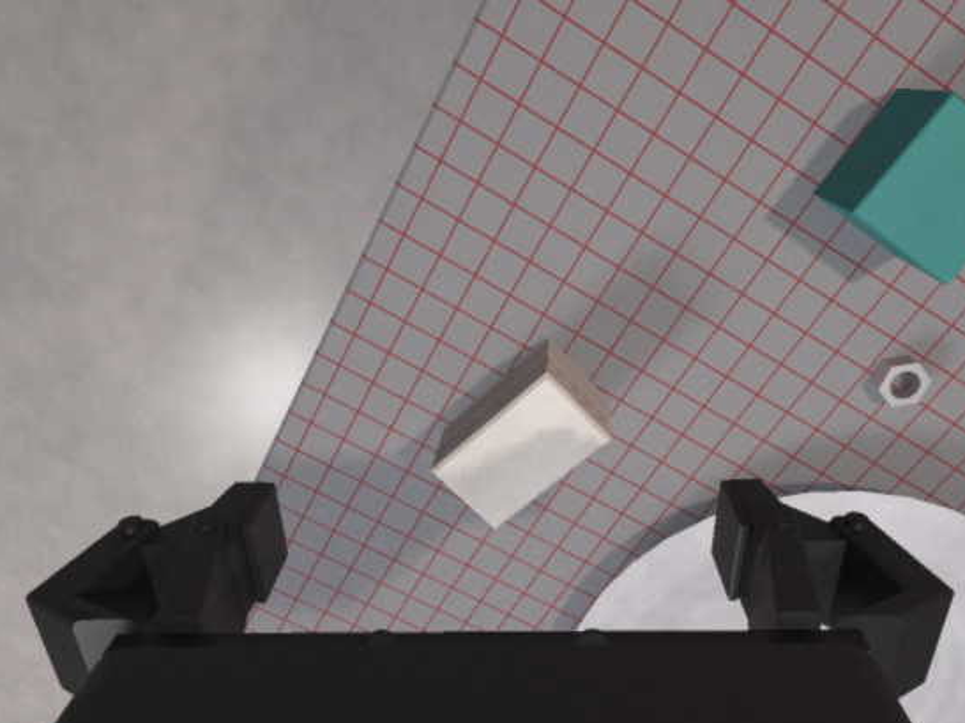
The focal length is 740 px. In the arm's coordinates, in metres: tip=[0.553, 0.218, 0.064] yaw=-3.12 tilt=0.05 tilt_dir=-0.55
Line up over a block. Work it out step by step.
Block: at (522, 435)
Where the gripper would land: (523, 346)
Offset right in the image ≈ 0.002 m
Offset up in the image ≈ -0.019 m
Image right, in the arm's axes = (cos(yaw), sin(yaw)) = (cos(-3.12), sin(-3.12)) = (-1.000, -0.022)
Image up, in the arm's axes = (-sin(yaw), cos(yaw)) = (0.022, -1.000)
Move = offset right × image right + offset up × image up = 0.002 × (-1.000, -0.022) + (-0.019) × (0.022, -1.000) = (-0.002, 0.019) m
Target = tip + move = (0.553, 0.218) + (-0.002, 0.019) = (0.551, 0.237) m
Length of the move = √((-0.002)² + 0.019²) = 0.019 m
Already lined up (within 0.02 m)? 0.019 < 0.02, so yes
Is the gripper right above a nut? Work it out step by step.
Nut: at (909, 389)
Where the gripper would land: (523, 346)
Offset right in the image ≈ 0.144 m
Offset up in the image ≈ -0.014 m
Image right, in the arm's axes = (cos(yaw), sin(yaw)) = (cos(-3.12), sin(-3.12)) = (-1.000, -0.022)
Image up, in the arm's axes = (-sin(yaw), cos(yaw)) = (0.022, -1.000)
Move = offset right × image right + offset up × image up = 0.144 × (-1.000, -0.022) + (-0.014) × (0.022, -1.000) = (-0.144, 0.011) m
Target = tip + move = (0.553, 0.218) + (-0.144, 0.011) = (0.409, 0.229) m
Length of the move = √((-0.144)² + 0.011²) = 0.144 m
Lined up (within 0.02 m)? 0.144 ≥ 0.02, so no
